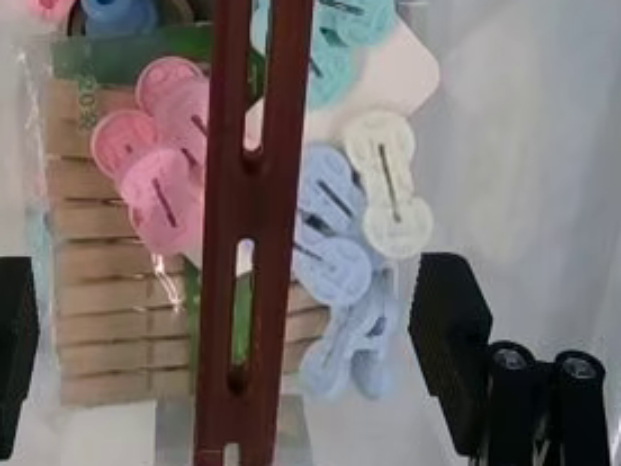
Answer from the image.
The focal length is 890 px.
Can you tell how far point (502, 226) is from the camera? 37.7 centimetres
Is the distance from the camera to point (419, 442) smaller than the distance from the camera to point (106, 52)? no
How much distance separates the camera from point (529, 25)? 34.3 centimetres
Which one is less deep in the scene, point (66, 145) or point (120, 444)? point (66, 145)
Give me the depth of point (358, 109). 32.9 centimetres
